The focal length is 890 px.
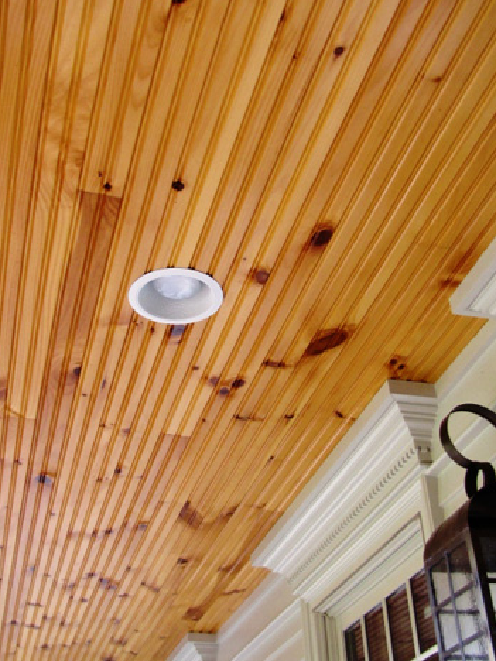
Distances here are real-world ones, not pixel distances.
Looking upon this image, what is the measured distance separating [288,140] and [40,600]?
318 centimetres

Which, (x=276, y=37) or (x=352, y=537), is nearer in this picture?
(x=276, y=37)

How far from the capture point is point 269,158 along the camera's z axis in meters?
1.95

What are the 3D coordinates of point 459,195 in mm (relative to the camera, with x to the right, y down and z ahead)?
(493, -315, 2067)

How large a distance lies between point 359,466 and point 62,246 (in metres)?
1.37

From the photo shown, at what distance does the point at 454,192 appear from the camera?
2.06m

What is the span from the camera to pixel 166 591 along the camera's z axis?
4.31 m

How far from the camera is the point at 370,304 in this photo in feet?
7.97

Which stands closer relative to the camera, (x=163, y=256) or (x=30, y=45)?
(x=30, y=45)

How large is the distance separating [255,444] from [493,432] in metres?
0.91

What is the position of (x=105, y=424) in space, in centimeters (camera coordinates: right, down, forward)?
(-47, 31, 291)

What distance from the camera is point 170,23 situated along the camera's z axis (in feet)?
5.42

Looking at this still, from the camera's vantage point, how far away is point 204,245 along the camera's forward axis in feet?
7.20

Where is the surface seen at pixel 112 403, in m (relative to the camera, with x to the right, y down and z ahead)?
(-0.43, 0.23, 2.80)

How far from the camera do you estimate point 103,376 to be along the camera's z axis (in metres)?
2.67

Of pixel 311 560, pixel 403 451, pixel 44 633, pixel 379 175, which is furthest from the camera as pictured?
pixel 44 633

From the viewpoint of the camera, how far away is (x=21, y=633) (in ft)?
15.8

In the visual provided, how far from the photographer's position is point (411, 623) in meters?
3.00

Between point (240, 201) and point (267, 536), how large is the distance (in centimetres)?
209

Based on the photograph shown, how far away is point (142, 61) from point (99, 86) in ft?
0.35

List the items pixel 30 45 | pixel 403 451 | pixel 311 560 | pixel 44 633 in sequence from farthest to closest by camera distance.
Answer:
pixel 44 633 > pixel 311 560 > pixel 403 451 > pixel 30 45

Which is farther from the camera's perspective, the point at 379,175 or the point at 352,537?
the point at 352,537

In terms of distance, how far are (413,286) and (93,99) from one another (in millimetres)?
1011
